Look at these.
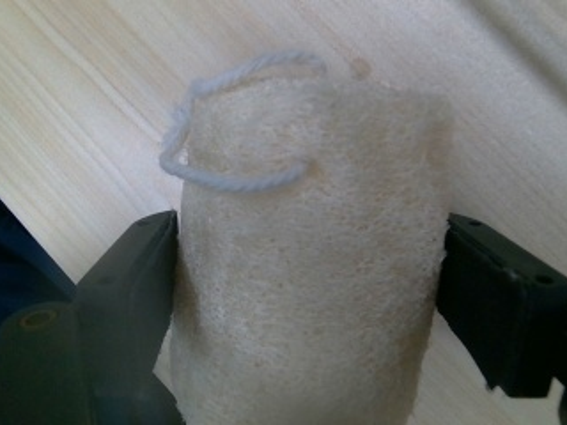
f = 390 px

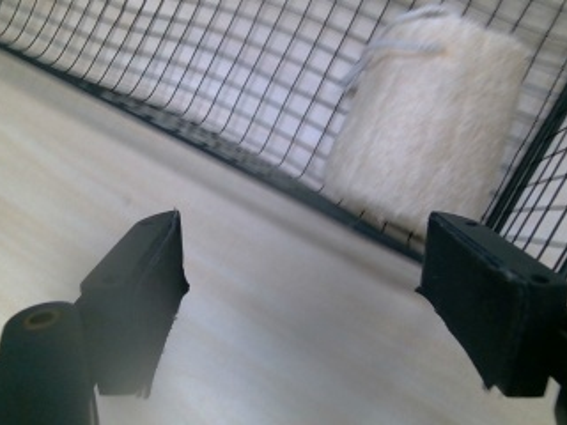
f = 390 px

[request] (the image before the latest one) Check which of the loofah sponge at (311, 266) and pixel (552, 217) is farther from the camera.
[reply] Comparing the loofah sponge at (311, 266) with pixel (552, 217), the object at greater depth is pixel (552, 217).
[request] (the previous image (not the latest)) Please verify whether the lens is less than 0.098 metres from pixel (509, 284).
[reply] Yes.
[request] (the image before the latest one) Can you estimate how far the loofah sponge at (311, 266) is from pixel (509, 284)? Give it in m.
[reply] The distance separating pixel (509, 284) and the loofah sponge at (311, 266) is roughly 0.035 metres.
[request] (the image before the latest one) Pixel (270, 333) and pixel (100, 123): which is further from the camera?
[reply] As for pixel (270, 333) and pixel (100, 123), the farther away is pixel (100, 123).
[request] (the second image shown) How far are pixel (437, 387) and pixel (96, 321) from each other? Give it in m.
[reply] Measured point to point, pixel (437, 387) and pixel (96, 321) are 0.179 metres apart.
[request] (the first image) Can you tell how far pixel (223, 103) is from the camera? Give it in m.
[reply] Pixel (223, 103) has a depth from the camera of 0.072 metres.
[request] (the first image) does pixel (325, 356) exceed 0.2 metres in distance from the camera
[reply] No.
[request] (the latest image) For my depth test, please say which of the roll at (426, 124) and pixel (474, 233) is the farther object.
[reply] Comparing the roll at (426, 124) with pixel (474, 233), the object at greater depth is the roll at (426, 124).
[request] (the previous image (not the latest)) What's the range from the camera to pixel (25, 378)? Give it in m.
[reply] The distance between the lens and pixel (25, 378) is 0.050 metres.
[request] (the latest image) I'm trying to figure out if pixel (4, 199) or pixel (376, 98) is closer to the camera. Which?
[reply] In the depth comparison of pixel (4, 199) and pixel (376, 98), the closer one is pixel (376, 98).
